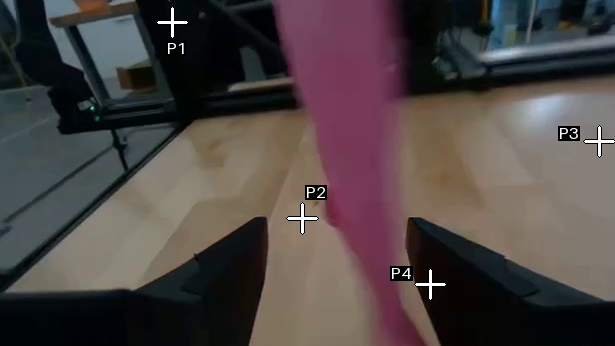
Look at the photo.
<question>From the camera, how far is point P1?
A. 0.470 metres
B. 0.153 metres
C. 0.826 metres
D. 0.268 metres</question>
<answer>A. 0.470 metres</answer>
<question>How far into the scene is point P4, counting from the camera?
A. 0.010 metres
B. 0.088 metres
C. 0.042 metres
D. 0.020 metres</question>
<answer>B. 0.088 metres</answer>
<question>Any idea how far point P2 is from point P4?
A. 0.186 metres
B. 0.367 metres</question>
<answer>A. 0.186 metres</answer>
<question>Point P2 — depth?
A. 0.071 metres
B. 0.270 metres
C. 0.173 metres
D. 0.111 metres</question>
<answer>B. 0.270 metres</answer>
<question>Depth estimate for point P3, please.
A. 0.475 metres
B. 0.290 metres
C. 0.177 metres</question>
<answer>B. 0.290 metres</answer>
